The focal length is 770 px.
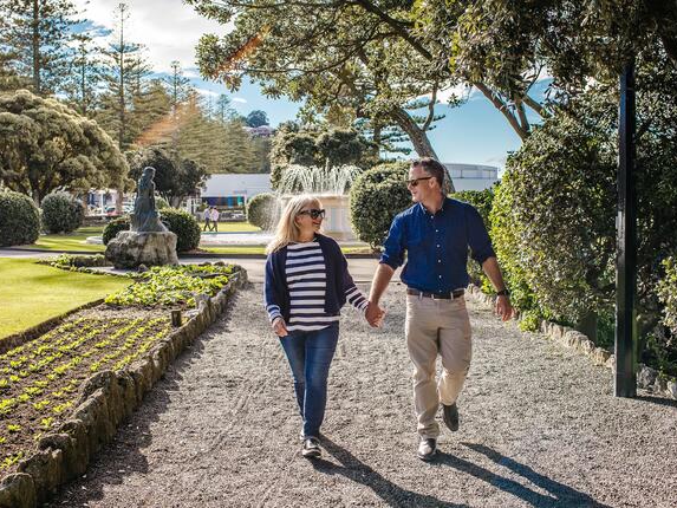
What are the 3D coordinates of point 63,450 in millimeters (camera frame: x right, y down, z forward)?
(-1463, 1046, 4059)

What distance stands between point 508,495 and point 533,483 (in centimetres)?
25

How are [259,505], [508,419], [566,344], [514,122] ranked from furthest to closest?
[514,122]
[566,344]
[508,419]
[259,505]

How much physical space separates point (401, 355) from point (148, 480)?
4035 millimetres

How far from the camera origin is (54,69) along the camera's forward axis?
53.4 meters

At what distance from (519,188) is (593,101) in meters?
1.08

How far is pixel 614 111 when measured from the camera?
724 cm

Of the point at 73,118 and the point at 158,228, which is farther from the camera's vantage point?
the point at 73,118

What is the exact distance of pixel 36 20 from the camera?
50.2 m

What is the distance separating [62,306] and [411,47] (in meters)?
8.61

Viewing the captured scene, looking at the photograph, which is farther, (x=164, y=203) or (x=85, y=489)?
(x=164, y=203)

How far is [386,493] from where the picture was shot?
3934 mm

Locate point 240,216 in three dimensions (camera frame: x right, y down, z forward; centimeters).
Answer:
(-732, -278, 5717)

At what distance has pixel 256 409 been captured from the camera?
5.71m

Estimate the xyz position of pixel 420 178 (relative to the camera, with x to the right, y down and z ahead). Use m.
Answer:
(0.48, -0.44, 4.51)

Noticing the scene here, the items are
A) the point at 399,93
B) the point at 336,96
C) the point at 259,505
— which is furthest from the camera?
the point at 336,96

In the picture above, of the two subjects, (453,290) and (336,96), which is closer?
(453,290)

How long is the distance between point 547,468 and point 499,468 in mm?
269

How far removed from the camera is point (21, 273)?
623 inches

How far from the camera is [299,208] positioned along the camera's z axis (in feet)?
15.1

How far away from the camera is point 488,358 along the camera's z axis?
765 cm

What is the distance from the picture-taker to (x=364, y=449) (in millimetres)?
4679

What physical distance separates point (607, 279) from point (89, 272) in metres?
11.8
